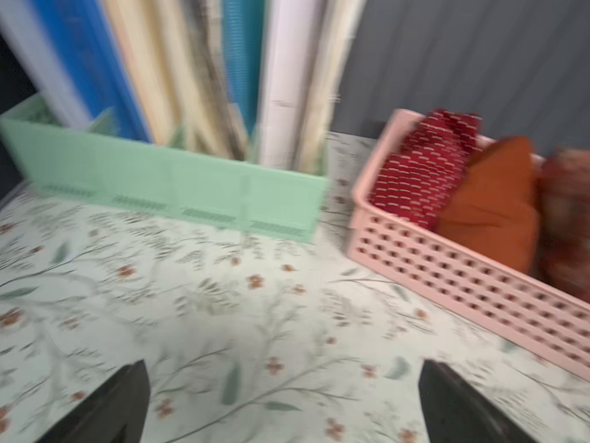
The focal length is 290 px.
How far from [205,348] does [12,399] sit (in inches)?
5.34

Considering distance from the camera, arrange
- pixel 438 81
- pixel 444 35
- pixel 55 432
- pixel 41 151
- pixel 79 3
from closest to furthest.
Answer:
pixel 55 432, pixel 79 3, pixel 41 151, pixel 444 35, pixel 438 81

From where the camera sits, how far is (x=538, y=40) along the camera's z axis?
0.43 meters

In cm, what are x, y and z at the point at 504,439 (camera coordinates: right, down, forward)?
(4.5, 4.4, 6.6)

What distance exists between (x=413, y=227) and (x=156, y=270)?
25.2 cm

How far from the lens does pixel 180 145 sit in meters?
0.33

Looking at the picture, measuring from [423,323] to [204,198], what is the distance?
0.26 m

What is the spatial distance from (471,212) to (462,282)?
95 mm

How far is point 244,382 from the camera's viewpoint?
0.23 metres

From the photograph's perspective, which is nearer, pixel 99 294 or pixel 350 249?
pixel 99 294

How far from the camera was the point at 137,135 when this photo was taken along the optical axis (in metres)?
0.33

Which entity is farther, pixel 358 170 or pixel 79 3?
pixel 358 170

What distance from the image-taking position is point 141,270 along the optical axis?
11.12 inches

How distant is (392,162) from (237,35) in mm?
216

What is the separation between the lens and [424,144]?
379 millimetres

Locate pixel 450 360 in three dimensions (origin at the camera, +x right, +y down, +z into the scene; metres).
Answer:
(0.142, 0.120, 0.277)

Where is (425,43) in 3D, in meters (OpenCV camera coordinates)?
(0.195, -0.251, 0.440)

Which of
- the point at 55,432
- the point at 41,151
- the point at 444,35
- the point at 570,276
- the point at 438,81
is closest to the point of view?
the point at 55,432

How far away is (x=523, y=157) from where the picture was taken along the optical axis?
393 millimetres

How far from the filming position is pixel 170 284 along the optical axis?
27.8 centimetres

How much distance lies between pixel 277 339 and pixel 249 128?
22.1 cm

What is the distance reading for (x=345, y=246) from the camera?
0.34 metres

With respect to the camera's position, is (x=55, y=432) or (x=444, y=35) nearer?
(x=55, y=432)
